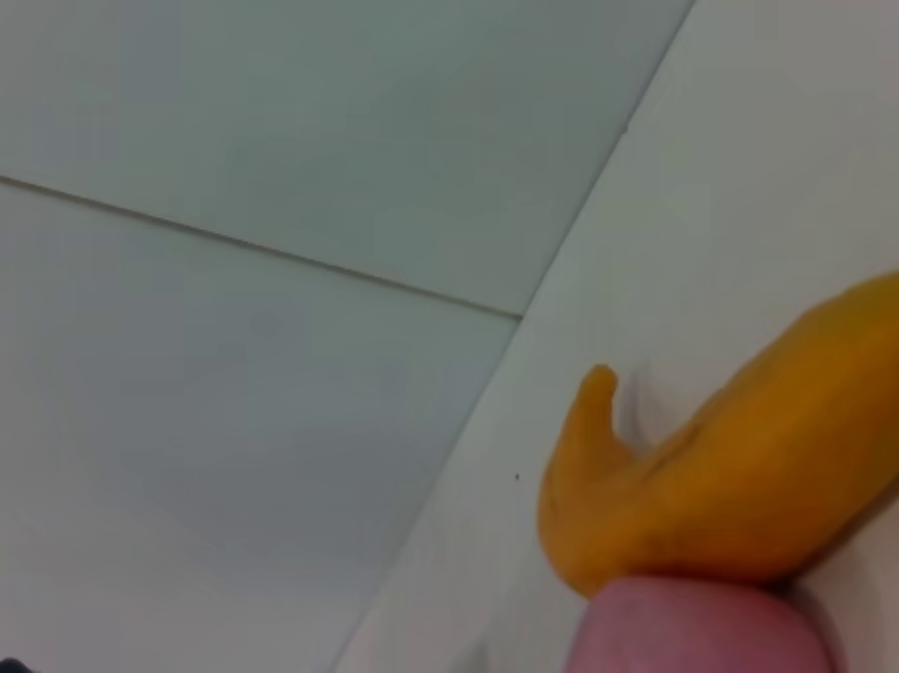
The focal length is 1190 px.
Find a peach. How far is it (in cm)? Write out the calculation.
Pixel: (703, 630)
Edges: (579, 625), (810, 625)
Apparent span = 810 - 579 = 231 px
Actual span ≈ 5.3 cm
Distance = focal length × actual span / apparent span = 1190 × 5.3 / 231 = 27.3 cm
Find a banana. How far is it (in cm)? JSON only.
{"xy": [771, 436], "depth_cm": 26.2}
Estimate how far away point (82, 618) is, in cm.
71.5
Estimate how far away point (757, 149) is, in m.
0.368
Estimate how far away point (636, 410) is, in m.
0.404
